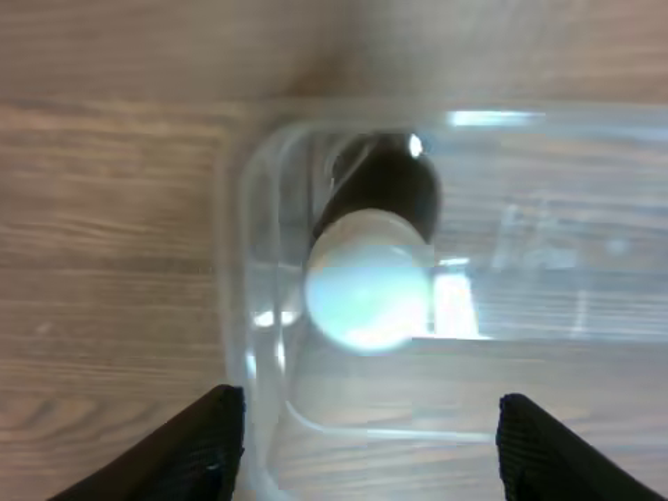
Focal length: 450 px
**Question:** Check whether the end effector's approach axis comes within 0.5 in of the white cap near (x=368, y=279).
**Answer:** No

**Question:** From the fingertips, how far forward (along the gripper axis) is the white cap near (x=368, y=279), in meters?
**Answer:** About 0.016 m

